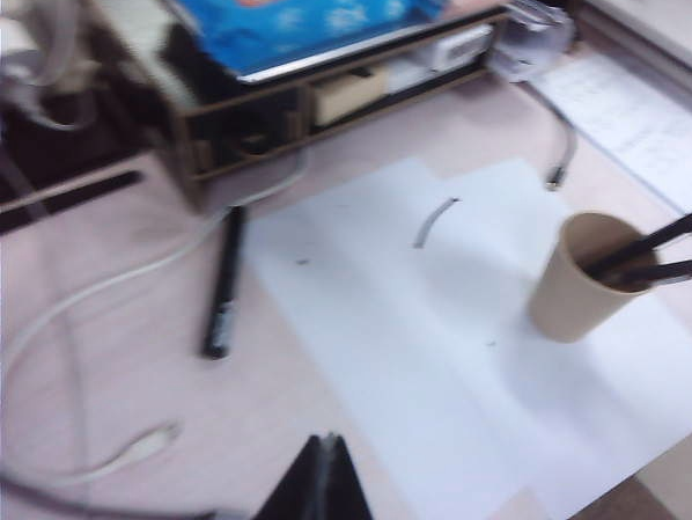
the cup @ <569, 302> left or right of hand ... Right.
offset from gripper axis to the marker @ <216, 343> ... 11.0 cm left, then 16.6 cm down.
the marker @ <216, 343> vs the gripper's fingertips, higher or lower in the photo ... Higher.
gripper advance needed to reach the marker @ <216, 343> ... 22.9 cm.
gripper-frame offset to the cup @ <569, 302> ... 14.5 cm right, then 14.5 cm down, then 25.2 cm forward.
